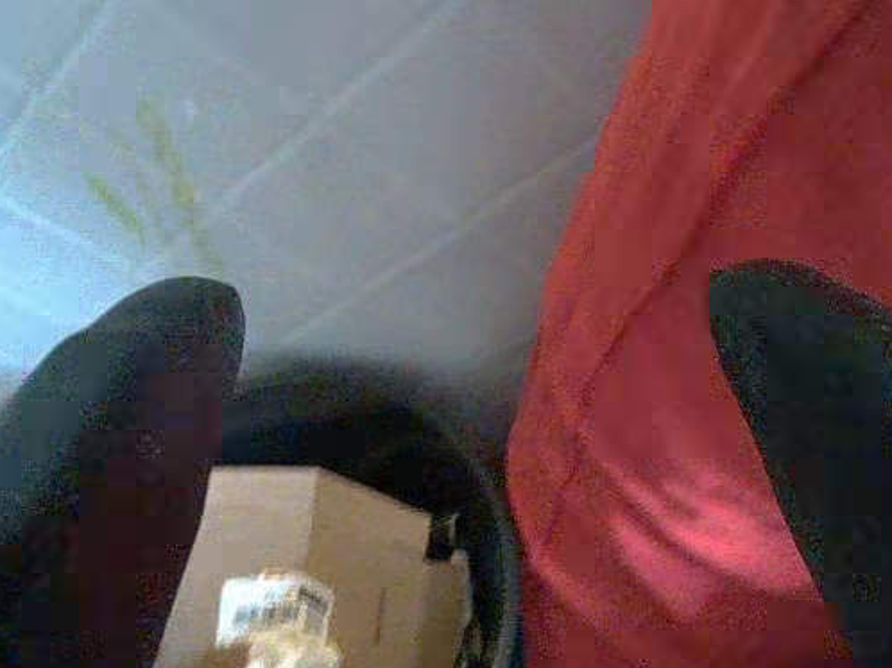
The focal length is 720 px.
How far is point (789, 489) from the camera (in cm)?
8.4
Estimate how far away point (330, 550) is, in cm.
56.0
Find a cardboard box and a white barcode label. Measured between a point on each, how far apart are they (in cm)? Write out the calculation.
Cardboard box: pixel (291, 518), depth ≈ 56.5 cm
White barcode label: pixel (258, 602), depth ≈ 54.7 cm
Difference in the image plane ≈ 6.1 cm
Depth difference = 56.5 - 54.7 = 1.8 cm
Straight-line distance = √(difference in the image plane² + depth difference²) = √(6.1² + 1.8²) = 6.4 cm
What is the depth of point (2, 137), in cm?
42.4
